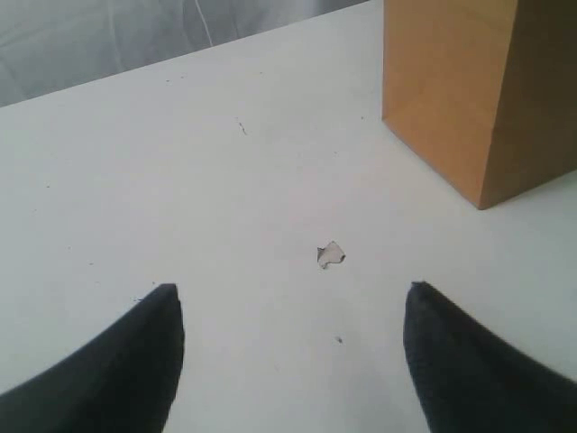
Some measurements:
- Find the left/right offset of the bag at (469, 90) relative to the tips of the gripper. Give it in centimeters. Reply in plain English.
- The horizontal offset in the image from the tool tip to the bag at (469, 90) is 11.8 cm to the right.
- How far does the bag at (469, 90) lie from the point of view of this shot, in centimeters? Reply in plain English.
- As far as I can tell, the bag at (469, 90) is 29.5 cm from the camera.
- need the TCP aimed at the bag at (469, 90), camera frame up or down? Reply in plain English.
- In the camera picture, the jaws need to travel toward the bag at (469, 90) by going up.
